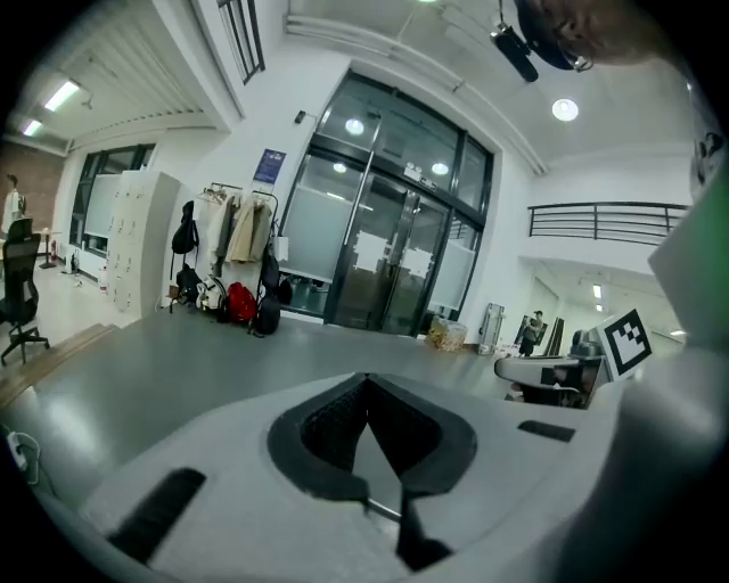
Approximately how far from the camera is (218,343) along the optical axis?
1.30 metres

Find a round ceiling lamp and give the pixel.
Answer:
(565, 111)

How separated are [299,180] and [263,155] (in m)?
0.61

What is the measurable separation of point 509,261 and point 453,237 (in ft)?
5.01

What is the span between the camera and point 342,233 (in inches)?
97.77

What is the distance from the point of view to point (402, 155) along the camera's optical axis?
2467 millimetres

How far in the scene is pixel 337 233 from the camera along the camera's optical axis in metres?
2.47

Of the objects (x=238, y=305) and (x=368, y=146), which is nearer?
(x=238, y=305)

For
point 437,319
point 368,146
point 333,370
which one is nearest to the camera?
point 333,370

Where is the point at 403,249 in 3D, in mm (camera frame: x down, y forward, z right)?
(-649, 2760, 654)

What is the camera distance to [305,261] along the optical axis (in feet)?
8.01

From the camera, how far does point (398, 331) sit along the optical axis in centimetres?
305.3

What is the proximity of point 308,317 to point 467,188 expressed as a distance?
12.887 feet

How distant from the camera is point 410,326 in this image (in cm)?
310.3

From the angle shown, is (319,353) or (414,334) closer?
(319,353)

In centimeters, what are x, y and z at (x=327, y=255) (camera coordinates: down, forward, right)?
(-49.9, 249.8, -54.7)

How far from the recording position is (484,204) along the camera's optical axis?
9.972 ft

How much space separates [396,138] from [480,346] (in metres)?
4.29
